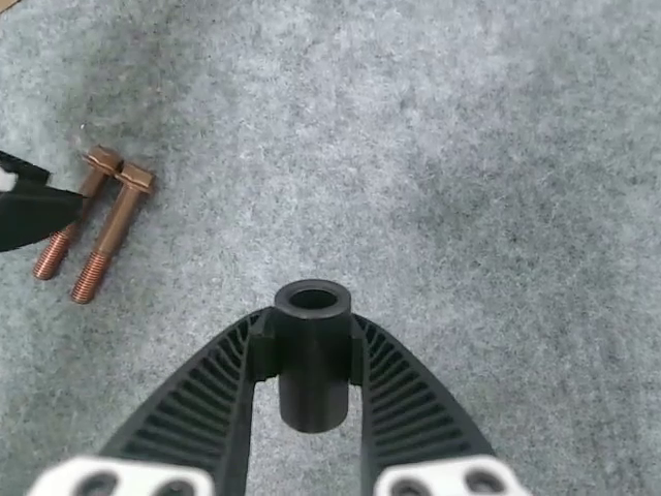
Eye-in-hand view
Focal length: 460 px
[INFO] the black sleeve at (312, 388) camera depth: 12.2cm
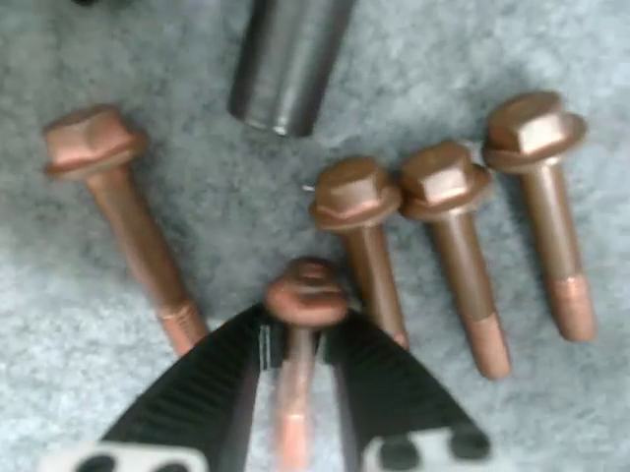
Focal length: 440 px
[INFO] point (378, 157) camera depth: 10.3cm
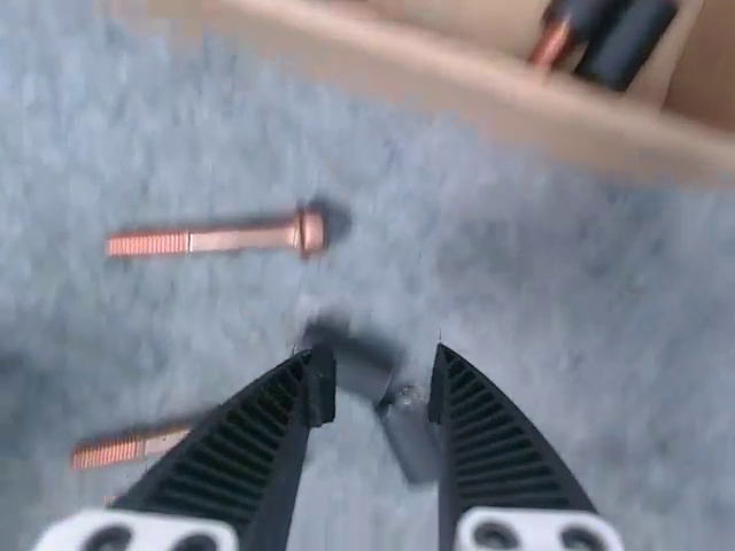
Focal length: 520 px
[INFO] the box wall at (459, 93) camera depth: 12.9cm
